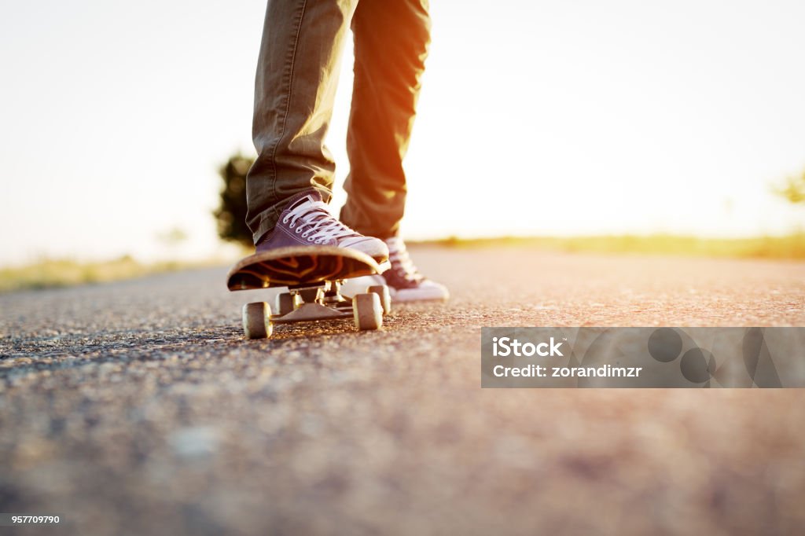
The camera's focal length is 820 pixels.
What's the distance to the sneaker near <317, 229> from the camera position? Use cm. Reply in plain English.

The sneaker near <317, 229> appears at a camera distance of 114.8 centimeters.

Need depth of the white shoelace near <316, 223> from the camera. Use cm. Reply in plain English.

The depth of the white shoelace near <316, 223> is 115.5 centimeters.

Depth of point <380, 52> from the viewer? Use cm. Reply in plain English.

Point <380, 52> is at a depth of 144.3 centimeters.

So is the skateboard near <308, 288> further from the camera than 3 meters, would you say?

No.

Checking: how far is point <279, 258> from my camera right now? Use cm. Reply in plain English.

Looking through the camera, point <279, 258> is about 107.6 centimeters away.

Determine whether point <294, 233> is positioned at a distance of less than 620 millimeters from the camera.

No.

